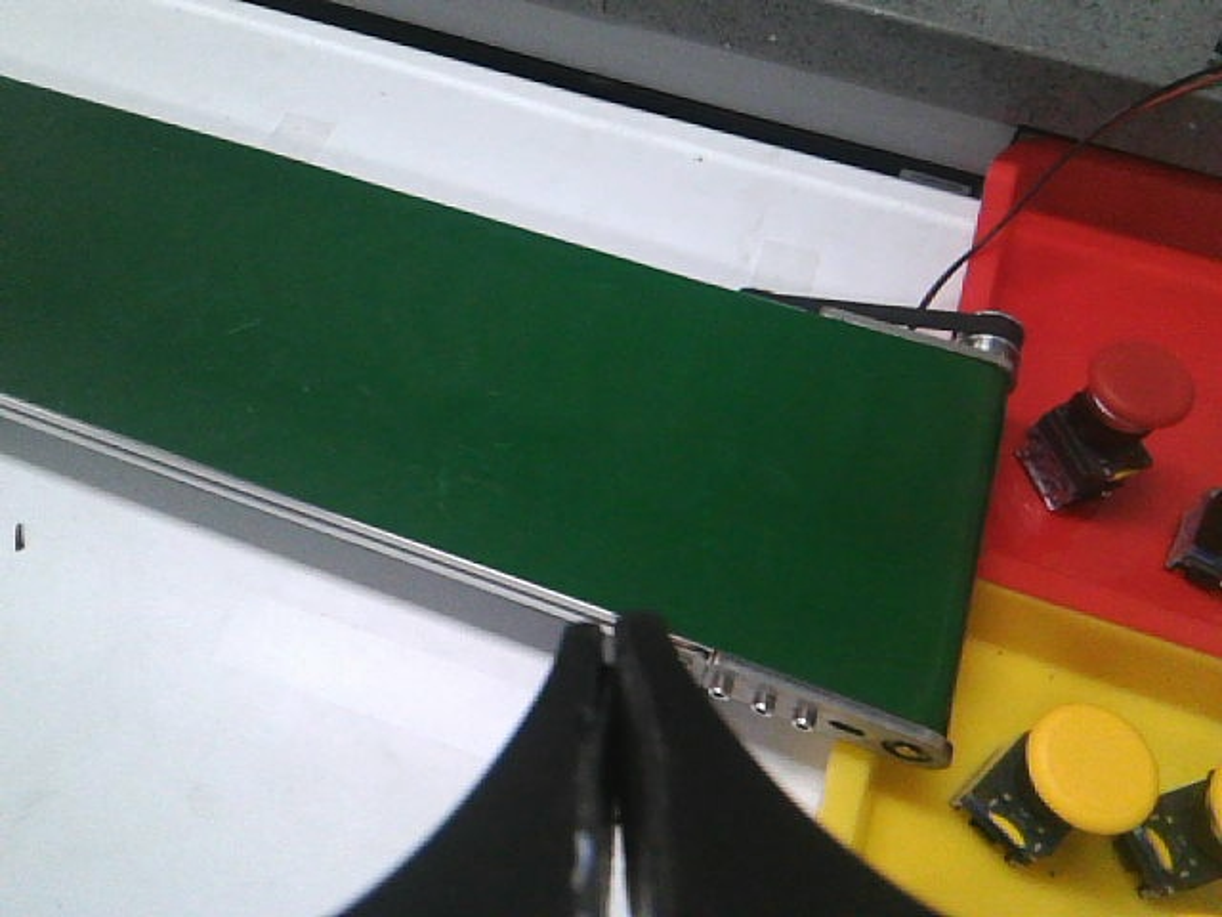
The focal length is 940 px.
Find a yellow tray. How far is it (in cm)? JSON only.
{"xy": [1012, 660], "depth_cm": 37.7}
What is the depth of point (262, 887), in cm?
33.5
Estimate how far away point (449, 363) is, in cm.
36.5
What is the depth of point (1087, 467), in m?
0.38
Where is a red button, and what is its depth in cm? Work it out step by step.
Location: (1116, 411)
Edge pixels: (1139, 341), (1139, 434)
Apparent size = 434 - 341 = 93 px
Actual size: about 3.7 cm
Distance = focal length * actual size / apparent size = 940 * 3.7 / 93 = 37.4 cm
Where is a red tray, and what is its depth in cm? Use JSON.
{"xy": [1089, 228], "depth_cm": 49.3}
